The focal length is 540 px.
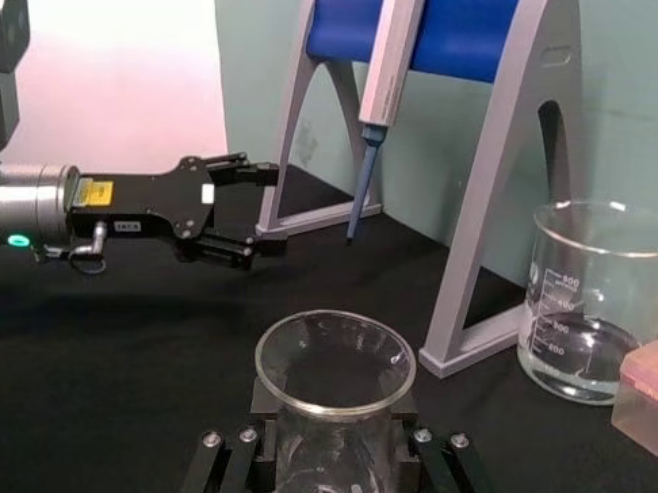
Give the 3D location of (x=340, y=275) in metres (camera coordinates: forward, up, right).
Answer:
(0.535, -0.029, 0.011)

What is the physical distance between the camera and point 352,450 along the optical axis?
150 mm

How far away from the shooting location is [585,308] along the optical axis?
34.5cm

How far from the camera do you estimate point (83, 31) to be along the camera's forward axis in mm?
915

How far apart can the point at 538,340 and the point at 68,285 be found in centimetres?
42.8

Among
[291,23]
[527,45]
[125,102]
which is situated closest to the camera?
[527,45]

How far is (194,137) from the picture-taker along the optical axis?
1093 millimetres

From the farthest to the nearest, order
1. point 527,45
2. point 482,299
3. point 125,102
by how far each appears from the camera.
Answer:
point 125,102, point 482,299, point 527,45

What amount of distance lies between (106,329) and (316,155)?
1.494 feet

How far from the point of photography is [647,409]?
0.33 m

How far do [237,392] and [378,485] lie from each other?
24.5 centimetres

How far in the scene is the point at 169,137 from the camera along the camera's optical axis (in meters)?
1.07

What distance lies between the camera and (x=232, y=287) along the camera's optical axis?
51.4cm

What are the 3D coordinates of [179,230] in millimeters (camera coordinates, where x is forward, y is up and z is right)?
(351, 11, -100)

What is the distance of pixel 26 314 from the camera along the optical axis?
1.544 feet

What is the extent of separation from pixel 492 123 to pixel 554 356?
16.4 centimetres

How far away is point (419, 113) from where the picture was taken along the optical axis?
0.59 m

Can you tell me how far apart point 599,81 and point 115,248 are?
1.646 ft

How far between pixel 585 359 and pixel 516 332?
72 millimetres

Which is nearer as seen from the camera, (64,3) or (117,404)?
(117,404)

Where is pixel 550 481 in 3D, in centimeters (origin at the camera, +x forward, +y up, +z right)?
(31.6, -13.5, 12.7)

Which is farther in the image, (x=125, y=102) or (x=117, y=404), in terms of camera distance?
(x=125, y=102)

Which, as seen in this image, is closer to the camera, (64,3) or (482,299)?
(482,299)
